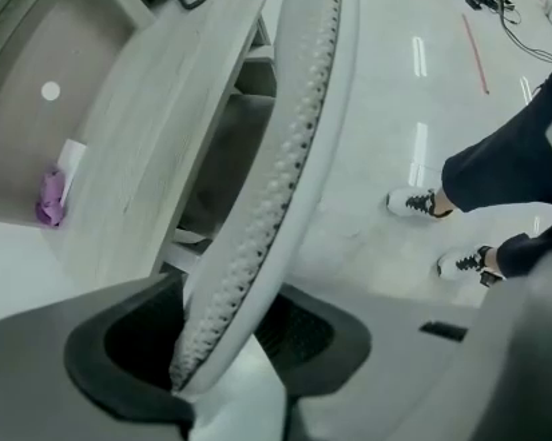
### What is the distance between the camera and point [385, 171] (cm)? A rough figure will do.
Roughly 88 cm.

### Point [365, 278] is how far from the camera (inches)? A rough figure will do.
Roughly 34 in.

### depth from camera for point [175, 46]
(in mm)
Roughly 281 mm.

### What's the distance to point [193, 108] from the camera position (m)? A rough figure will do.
Roughly 0.26 m.

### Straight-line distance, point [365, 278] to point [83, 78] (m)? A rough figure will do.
Roughly 1.21 m.

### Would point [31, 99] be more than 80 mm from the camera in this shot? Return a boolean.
True

